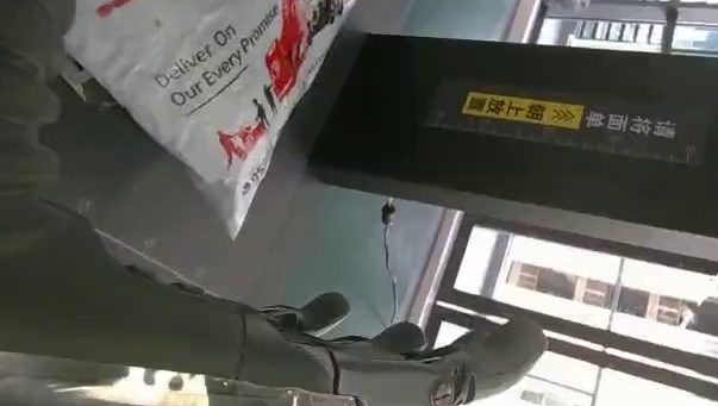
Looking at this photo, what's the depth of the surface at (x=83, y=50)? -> 19.8 cm
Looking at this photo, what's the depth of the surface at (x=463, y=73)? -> 40.6 cm
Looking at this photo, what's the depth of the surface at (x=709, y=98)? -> 32.1 cm
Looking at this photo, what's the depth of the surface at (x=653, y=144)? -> 32.2 cm
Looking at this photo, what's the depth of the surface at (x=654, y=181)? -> 31.4 cm
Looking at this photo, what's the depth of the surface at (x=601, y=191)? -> 32.7 cm
